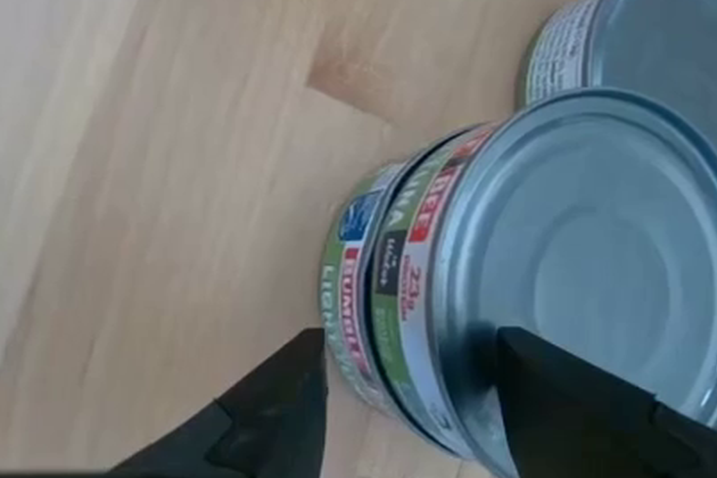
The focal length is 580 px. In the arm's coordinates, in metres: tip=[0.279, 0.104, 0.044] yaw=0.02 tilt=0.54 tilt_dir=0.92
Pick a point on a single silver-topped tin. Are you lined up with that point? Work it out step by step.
Single silver-topped tin: pixel (666, 52)
Going straight down, the gripper lands at: (407, 361)
Gap right in the picture ≈ 0.097 m
Gap up in the picture ≈ 0.084 m
Picture right, in the arm's axes = (cos(yaw), sin(yaw)) = (cos(0.02), sin(0.02)) = (1.000, 0.020)
Picture up, in the arm's axes = (-sin(yaw), cos(yaw)) = (-0.020, 1.000)
Move = gap right · picture right + gap up · picture up = 0.097 · (1.000, 0.020) + 0.084 · (-0.020, 1.000) = (0.095, 0.086) m
Goal = tip + move = (0.279, 0.104) + (0.095, 0.086) = (0.374, 0.190) m
Length of the move = √(0.095² + 0.086²) = 0.128 m
Lined up (within 0.02 m)? 0.128 ≥ 0.02, so no
